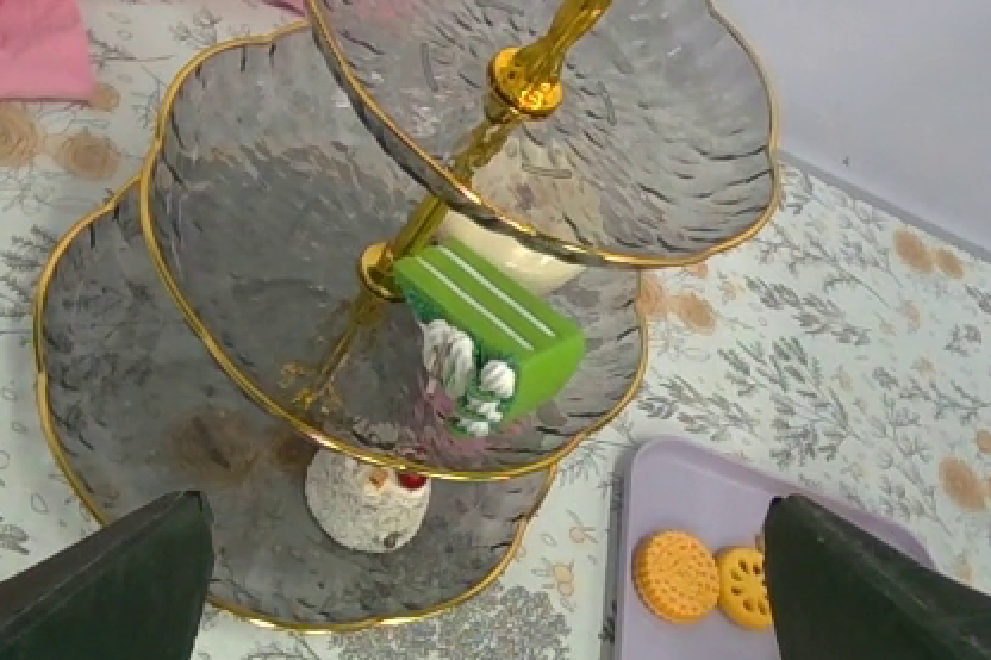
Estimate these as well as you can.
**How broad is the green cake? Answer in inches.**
1.8

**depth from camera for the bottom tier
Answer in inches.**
17.3

